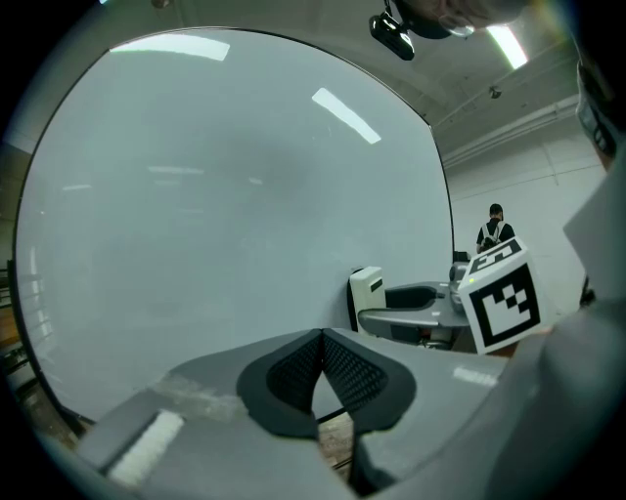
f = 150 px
<question>Compute the depth of the spot at column 422, row 241 in camera coordinates. Report lengths in inches.</question>
<answer>The z-distance from the camera to the spot at column 422, row 241 is 11.9 in.</answer>
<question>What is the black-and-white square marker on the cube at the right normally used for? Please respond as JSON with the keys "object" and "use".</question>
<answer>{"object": "black-and-white square marker", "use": "helping a camera track position and orientation"}</answer>
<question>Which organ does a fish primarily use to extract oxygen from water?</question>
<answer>Its gills.</answer>
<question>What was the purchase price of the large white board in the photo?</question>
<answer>The photo cannot tell.</answer>
<question>If I'm looking through this camera, how far away is the eraser near column 366, row 295? Report lengths in inches.</question>
<answer>Along the camera's viewing axis, the eraser near column 366, row 295 is 6.9 in out.</answer>
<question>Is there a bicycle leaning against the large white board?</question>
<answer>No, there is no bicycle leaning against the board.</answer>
